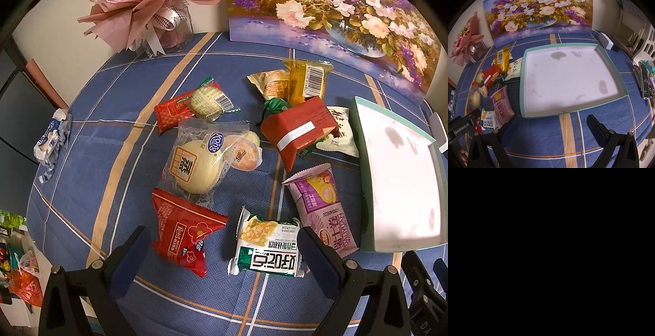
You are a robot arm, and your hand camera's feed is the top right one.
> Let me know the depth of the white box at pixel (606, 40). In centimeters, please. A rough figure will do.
The white box at pixel (606, 40) sits about 26 centimeters away.
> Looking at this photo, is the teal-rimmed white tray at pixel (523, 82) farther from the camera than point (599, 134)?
yes
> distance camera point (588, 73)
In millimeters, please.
Maybe 221 millimeters.
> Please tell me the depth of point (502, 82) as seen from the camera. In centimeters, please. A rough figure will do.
That's 22 centimeters.
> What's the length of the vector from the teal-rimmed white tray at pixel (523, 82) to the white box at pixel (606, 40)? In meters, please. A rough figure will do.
About 0.40 meters, straight-line.
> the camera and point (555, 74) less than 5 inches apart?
no
